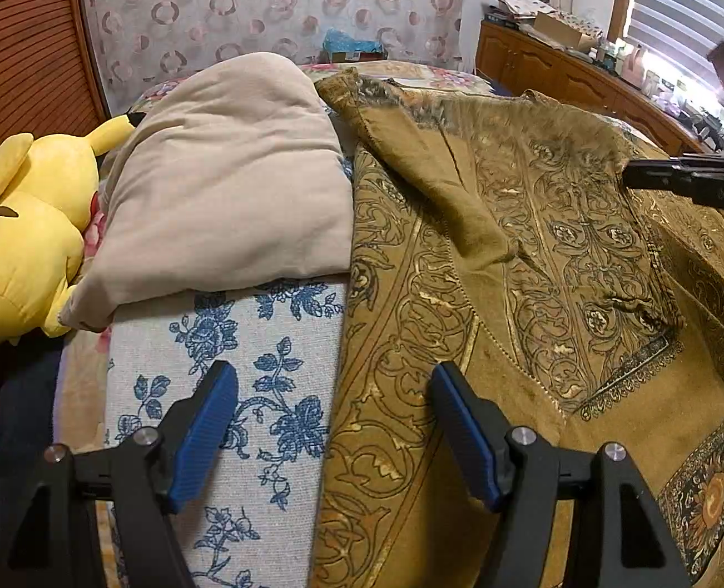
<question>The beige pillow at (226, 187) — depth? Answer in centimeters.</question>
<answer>I'd estimate 14.5 centimeters.</answer>
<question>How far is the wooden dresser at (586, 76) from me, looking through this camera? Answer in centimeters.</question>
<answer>111.0 centimeters from the camera.</answer>
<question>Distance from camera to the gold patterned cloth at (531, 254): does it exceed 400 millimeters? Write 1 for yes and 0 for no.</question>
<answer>0</answer>
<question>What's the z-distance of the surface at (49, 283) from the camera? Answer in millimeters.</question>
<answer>I'd estimate 307 millimeters.</answer>
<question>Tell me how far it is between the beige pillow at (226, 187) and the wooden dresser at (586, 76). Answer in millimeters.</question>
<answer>roughly 1786 millimeters</answer>
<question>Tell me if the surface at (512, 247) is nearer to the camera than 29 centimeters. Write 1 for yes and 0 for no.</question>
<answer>1</answer>
